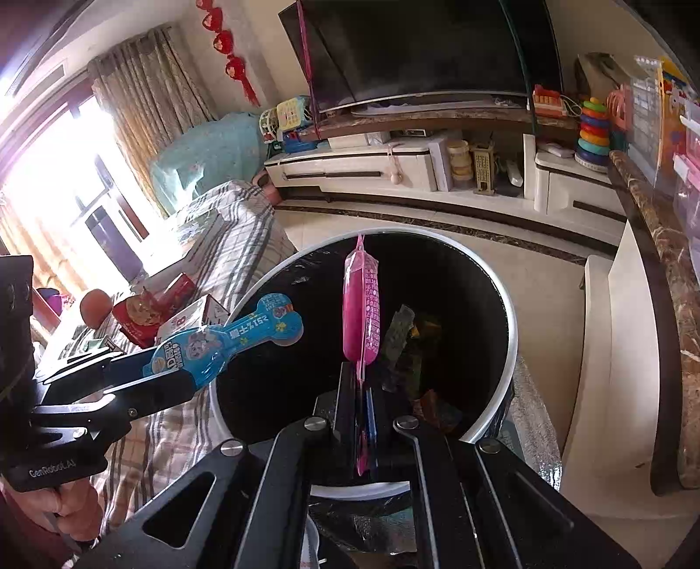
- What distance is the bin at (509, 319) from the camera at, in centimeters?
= 13.1
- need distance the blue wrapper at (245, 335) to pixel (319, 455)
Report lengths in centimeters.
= 9.6
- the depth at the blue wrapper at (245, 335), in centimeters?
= 14.7
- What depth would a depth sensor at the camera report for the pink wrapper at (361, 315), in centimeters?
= 11.1
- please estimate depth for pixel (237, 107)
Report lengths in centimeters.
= 170.9
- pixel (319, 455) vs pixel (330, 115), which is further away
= pixel (330, 115)
